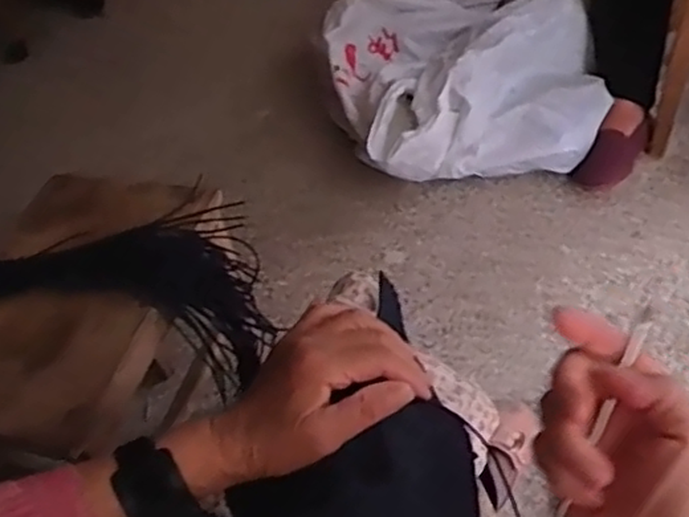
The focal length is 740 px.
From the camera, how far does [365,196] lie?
1369 mm

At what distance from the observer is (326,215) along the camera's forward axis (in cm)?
135.7

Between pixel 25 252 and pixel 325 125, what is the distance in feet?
2.527

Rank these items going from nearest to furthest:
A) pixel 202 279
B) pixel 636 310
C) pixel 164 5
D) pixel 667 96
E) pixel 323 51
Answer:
pixel 202 279, pixel 636 310, pixel 667 96, pixel 323 51, pixel 164 5

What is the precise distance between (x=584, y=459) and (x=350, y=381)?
5.49 inches

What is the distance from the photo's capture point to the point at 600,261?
119.9cm

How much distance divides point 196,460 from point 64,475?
7.3 cm

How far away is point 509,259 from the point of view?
122.4 cm

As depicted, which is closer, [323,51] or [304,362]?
[304,362]

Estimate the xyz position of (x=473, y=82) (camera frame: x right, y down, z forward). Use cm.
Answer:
(21.6, -29.4, 124.3)

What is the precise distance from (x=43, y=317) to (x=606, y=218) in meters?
0.926

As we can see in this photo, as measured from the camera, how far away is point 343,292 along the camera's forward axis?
53.5cm

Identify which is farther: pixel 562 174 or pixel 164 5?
pixel 164 5

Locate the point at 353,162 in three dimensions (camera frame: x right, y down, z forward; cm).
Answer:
(1.6, -18.3, 141.4)

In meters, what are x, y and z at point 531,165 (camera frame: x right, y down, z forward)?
(0.324, -0.162, 1.284)

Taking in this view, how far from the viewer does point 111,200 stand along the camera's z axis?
0.820 meters

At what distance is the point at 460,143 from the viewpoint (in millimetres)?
1274

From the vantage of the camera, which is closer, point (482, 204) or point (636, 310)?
point (636, 310)

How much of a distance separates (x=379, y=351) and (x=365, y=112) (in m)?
0.918

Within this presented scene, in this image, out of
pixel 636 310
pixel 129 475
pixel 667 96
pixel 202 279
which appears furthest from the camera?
pixel 667 96

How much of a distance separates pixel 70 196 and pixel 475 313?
24.76 inches

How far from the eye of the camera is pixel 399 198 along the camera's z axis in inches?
53.26

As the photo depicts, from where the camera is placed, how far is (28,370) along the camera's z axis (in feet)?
2.277
